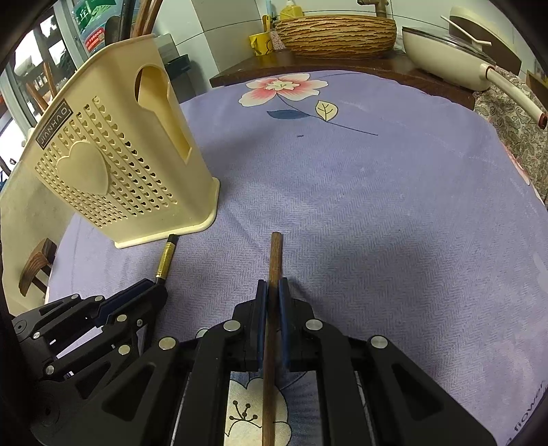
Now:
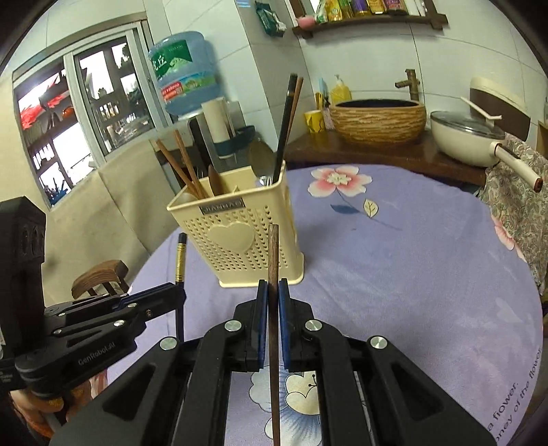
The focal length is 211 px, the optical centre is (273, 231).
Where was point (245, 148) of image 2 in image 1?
[176, 78]
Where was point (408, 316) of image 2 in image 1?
[410, 284]
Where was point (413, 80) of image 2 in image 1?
[381, 0]
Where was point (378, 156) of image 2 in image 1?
[337, 66]
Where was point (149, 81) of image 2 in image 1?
[76, 40]
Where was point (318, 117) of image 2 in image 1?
[265, 38]
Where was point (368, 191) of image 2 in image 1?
[322, 94]
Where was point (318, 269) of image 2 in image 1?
[239, 200]
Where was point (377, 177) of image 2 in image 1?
[335, 81]
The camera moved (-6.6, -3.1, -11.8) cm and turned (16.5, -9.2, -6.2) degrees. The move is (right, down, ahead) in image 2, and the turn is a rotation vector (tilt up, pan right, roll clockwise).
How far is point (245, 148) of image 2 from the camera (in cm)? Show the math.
In image 1: (176, 78)
Lens distortion: too large to triangulate
Depth by eye ≈ 88.8 cm
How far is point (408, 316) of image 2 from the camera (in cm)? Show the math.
In image 1: (410, 284)
Lens distortion: too large to triangulate
Depth by eye ≈ 19.5 cm
